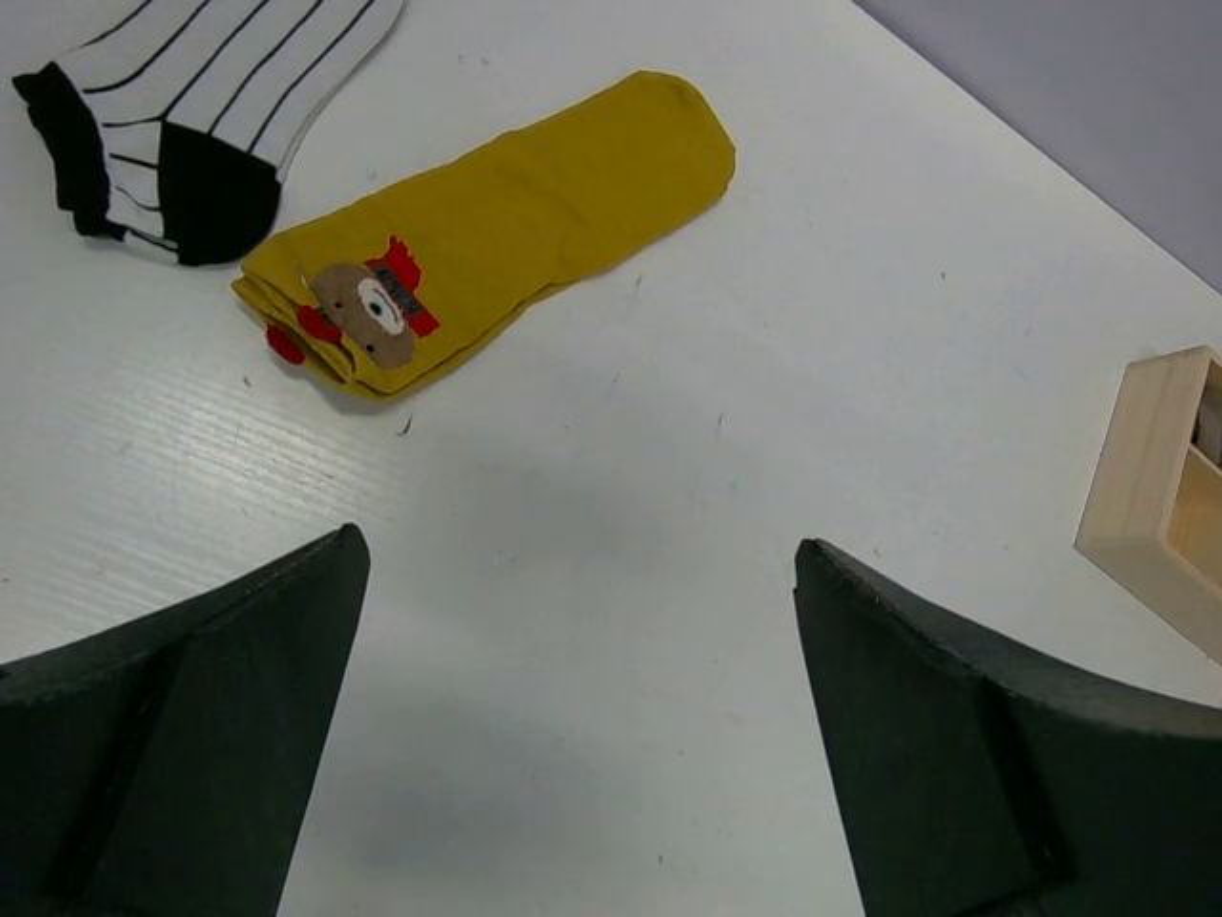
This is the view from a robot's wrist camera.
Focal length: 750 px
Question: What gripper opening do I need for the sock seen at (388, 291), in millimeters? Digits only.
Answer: 77

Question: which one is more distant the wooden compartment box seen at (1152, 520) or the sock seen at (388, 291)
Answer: wooden compartment box

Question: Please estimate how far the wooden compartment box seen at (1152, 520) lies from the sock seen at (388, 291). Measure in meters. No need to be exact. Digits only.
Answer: 0.47

